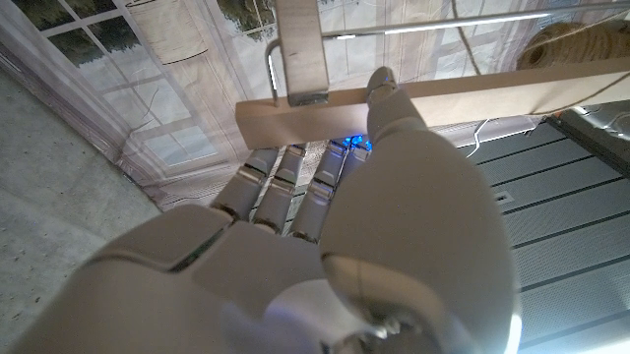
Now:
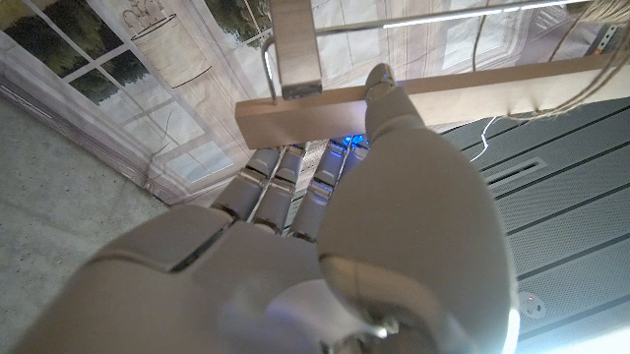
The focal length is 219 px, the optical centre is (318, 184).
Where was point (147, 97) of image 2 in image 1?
[134, 69]
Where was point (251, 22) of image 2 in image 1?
[254, 13]
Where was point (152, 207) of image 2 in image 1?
[121, 186]
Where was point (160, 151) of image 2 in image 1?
[140, 128]
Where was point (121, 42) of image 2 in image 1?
[114, 7]
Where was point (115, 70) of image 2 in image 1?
[103, 34]
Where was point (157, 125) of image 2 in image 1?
[140, 99]
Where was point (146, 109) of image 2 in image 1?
[131, 81]
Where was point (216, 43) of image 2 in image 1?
[215, 28]
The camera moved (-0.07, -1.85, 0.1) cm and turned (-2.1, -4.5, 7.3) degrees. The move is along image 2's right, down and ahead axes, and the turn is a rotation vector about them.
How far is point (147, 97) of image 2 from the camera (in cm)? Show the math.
Match in image 1: (134, 69)
Lens distortion: small, but non-square pixels can throw off triangulation
Depth ~ 54.2 cm
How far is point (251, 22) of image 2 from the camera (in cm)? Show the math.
Match in image 1: (254, 13)
Lens distortion: small, but non-square pixels can throw off triangulation
Depth ~ 48.1 cm
